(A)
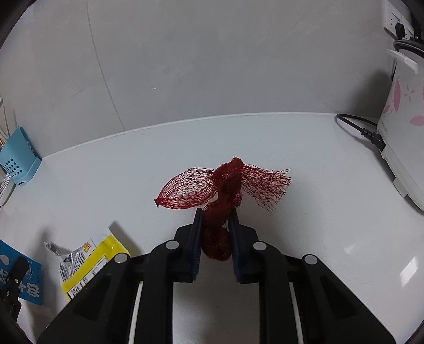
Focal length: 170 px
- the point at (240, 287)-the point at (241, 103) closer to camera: the point at (240, 287)
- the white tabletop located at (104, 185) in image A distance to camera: 19.6 cm
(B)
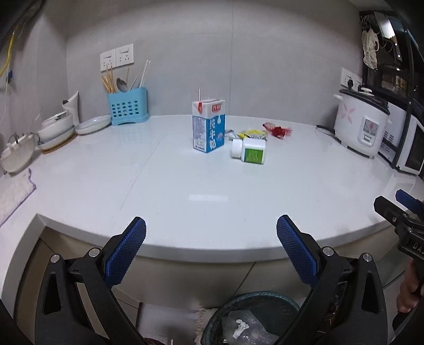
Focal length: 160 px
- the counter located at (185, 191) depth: 24.9 cm
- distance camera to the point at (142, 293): 41.3 cm
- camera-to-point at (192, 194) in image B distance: 24.4 cm
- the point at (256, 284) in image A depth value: 10.9 cm
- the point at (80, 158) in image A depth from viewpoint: 25.0 cm
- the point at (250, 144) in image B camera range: 30.3 cm
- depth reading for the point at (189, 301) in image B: 43.4 cm
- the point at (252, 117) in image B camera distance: 61.2 cm
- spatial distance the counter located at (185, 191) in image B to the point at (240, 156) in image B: 14.0 cm
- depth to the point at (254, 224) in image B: 19.8 cm
